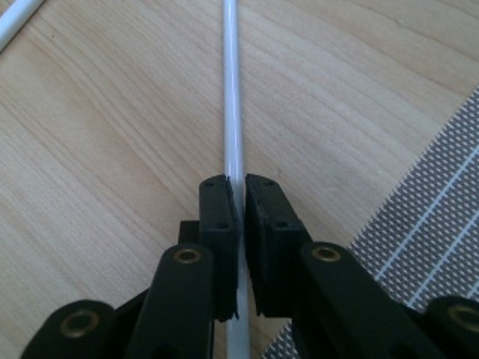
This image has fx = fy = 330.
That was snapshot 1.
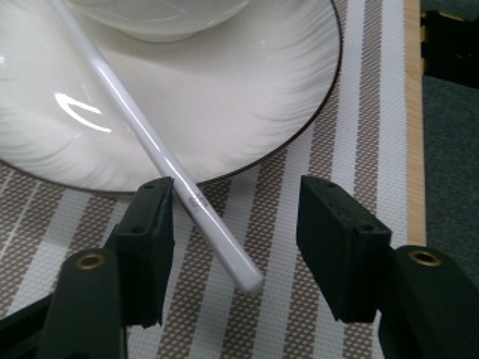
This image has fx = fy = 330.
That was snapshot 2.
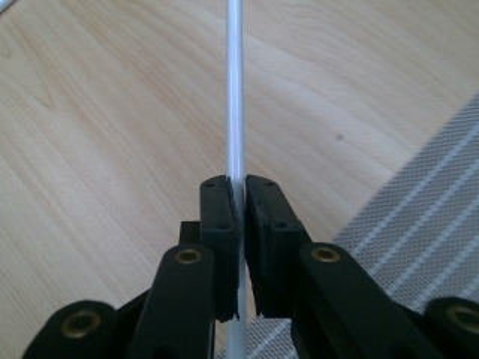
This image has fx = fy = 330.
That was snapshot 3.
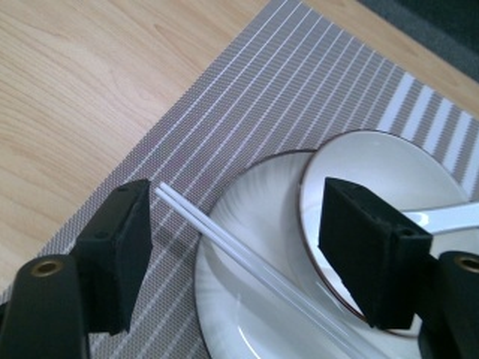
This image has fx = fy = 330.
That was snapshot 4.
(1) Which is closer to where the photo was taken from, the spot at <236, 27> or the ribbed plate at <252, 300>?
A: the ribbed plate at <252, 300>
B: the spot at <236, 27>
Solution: A: the ribbed plate at <252, 300>
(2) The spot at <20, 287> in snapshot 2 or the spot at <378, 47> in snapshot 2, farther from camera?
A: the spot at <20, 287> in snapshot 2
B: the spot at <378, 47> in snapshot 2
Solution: B: the spot at <378, 47> in snapshot 2
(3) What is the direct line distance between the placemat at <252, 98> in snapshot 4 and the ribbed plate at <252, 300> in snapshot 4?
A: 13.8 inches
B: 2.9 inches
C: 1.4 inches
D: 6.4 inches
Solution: D: 6.4 inches
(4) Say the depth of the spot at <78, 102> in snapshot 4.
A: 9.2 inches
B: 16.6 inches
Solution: A: 9.2 inches
